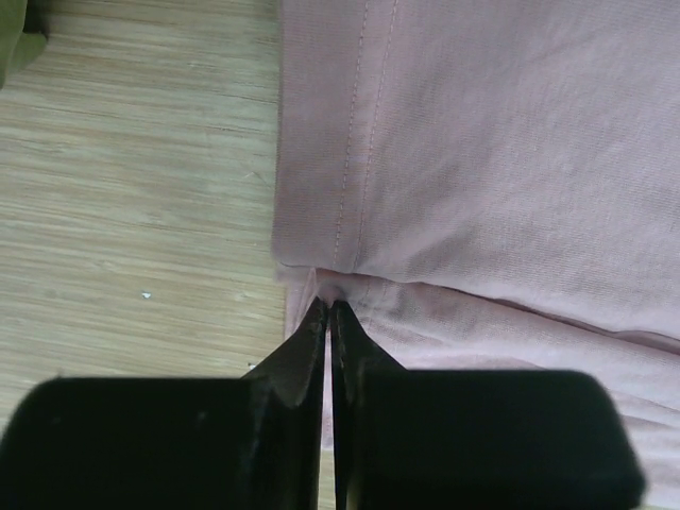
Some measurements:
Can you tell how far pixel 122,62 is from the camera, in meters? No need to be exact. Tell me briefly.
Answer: From the lens, pixel 122,62 is about 0.12 m away.
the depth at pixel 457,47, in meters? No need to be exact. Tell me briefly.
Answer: Looking through the camera, pixel 457,47 is about 0.11 m away.
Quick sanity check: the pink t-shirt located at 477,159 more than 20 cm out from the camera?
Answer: No
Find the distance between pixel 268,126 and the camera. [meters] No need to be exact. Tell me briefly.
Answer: Measured from the camera, pixel 268,126 is 0.13 m away.
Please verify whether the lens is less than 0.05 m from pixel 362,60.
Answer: No
